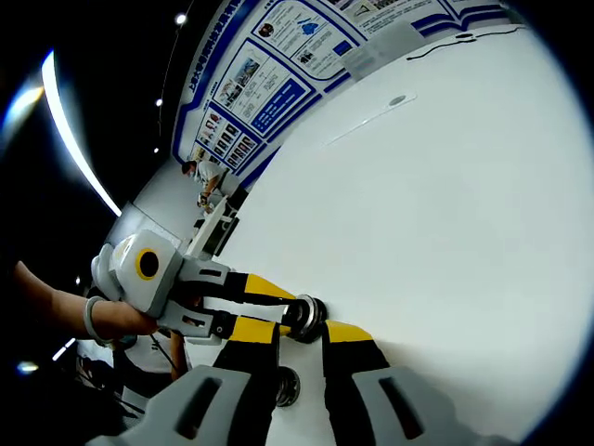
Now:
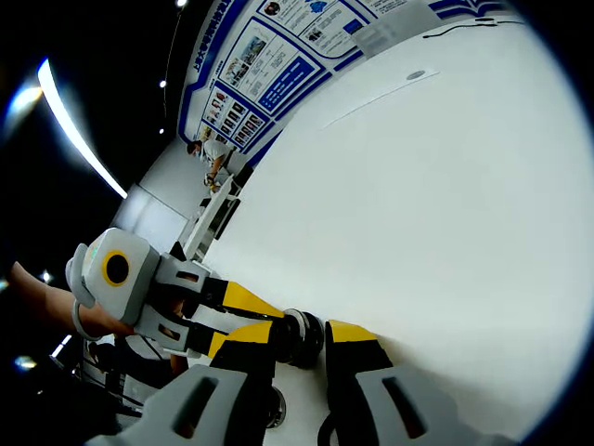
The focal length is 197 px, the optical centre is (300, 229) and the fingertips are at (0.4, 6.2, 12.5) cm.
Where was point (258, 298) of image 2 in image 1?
[275, 286]
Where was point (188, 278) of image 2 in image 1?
[211, 274]
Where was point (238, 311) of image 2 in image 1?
[257, 298]
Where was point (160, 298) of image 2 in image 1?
[182, 295]
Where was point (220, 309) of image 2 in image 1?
[239, 301]
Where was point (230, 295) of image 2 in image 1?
[251, 284]
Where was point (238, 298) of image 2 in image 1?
[259, 286]
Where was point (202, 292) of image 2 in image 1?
[225, 284]
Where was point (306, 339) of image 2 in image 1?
[316, 319]
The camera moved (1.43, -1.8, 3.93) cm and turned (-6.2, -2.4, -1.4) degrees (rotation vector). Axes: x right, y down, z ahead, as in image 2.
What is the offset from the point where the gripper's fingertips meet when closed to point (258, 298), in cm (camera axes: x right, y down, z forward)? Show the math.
In image 1: (275, 286)
Lens distortion: small
With the camera's turn undone = (275, 286) rotated by (6.2, 2.4, 1.4) degrees = (283, 263)
Parallax in y = 263 − 298 = -35 px
Pixels from centre = 263 − 229 = 34 px
Depth = (focal length × move down − pixels from centre × move ahead) ÷ parallax = (197 × (-1.8) − 34 × 3.93) ÷ (-35) = (-354.6 − 133.62) ÷ (-35) = -488.22 ÷ (-35) = 13.9 cm
Right of the camera ≈ -3.2 cm
Down from the camera ≈ 5.2 cm
From the fingertips = (right, down, depth) − fingertips = (-3.2, 5.2, 13.9) − (0.4, 6.2, 12.5) = (-3.6, -1.0, 1.4) cm
Between the fingers? maybe
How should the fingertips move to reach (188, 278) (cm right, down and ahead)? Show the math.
In image 1: (211, 274)
Lens distortion: too large to triangulate
Depth ≈ 14.5 cm
Right of the camera ≈ -9.5 cm
Down from the camera ≈ 4.1 cm
From the fingertips = (right, down, depth) − fingertips = (-9.5, 4.1, 14.5) − (0.4, 6.2, 12.5) = (-9.9, -2.1, 2.0) cm
Between the fingers? no
